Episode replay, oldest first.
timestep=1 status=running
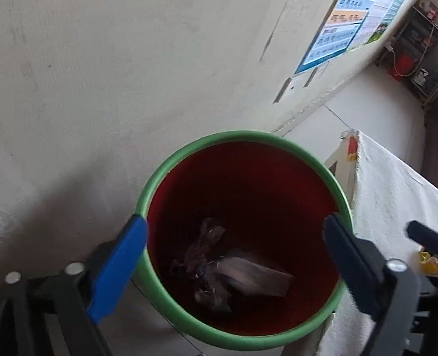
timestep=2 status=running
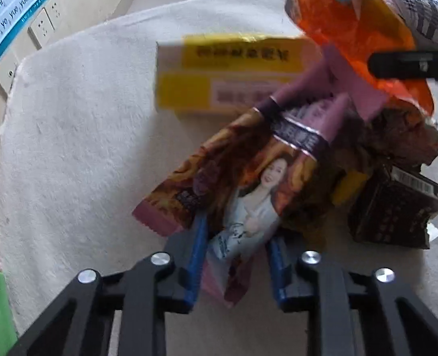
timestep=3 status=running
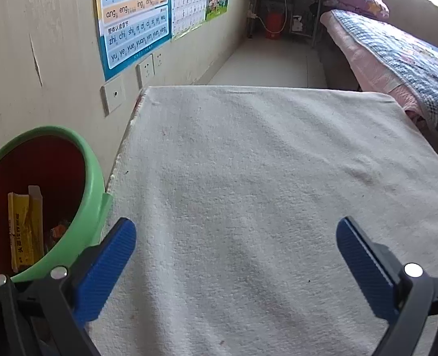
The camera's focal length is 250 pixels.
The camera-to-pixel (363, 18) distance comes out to 1279 millimetres.
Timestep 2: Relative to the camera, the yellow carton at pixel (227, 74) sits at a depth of 140 millimetres.
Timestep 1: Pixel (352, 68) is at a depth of 1115 millimetres.
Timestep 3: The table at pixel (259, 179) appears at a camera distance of 287 millimetres.
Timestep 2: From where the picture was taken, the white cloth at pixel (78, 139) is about 175 millimetres away.
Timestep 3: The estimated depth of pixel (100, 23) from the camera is 463 millimetres.
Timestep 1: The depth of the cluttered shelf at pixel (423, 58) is 1531 millimetres.
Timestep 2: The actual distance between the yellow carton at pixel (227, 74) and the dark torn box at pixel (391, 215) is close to 133 millimetres.
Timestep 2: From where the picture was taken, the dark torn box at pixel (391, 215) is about 120 millimetres away.
